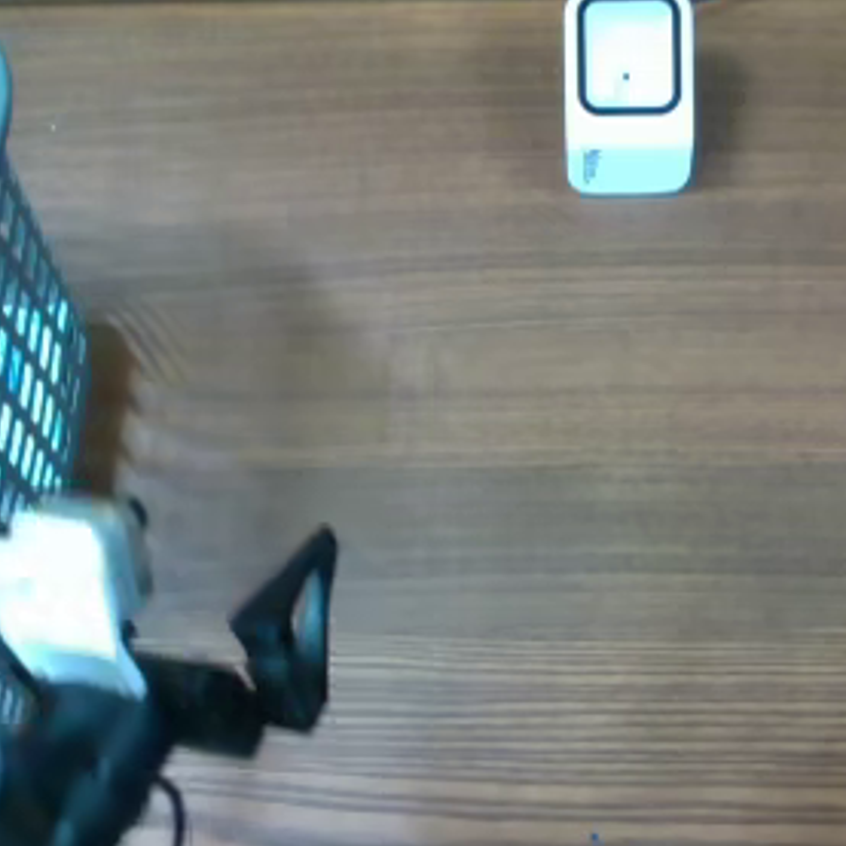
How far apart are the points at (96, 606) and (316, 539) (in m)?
0.094
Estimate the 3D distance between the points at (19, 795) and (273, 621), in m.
0.118
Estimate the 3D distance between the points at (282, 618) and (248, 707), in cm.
4.9
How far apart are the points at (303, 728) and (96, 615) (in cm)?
9.7
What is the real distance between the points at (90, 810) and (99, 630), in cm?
7.4
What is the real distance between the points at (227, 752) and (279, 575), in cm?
7.9
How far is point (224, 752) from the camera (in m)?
0.588
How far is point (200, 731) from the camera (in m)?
0.578
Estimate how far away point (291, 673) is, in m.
0.565
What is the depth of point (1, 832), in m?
0.465
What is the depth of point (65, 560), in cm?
60.8
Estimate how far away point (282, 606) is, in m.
0.561
